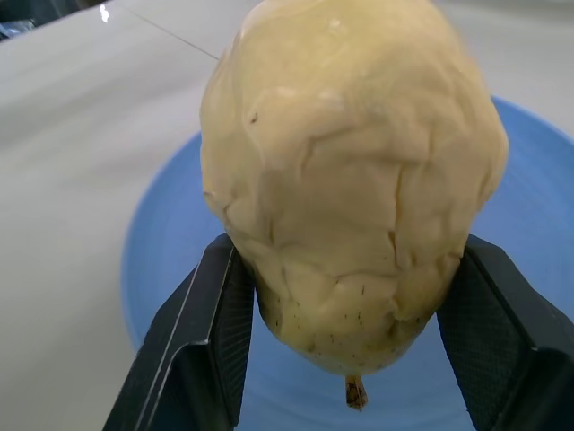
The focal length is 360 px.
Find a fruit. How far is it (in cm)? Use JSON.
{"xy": [352, 189], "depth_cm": 5.6}
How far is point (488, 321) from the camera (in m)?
0.07
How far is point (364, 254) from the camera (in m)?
0.06
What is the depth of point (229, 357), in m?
0.07
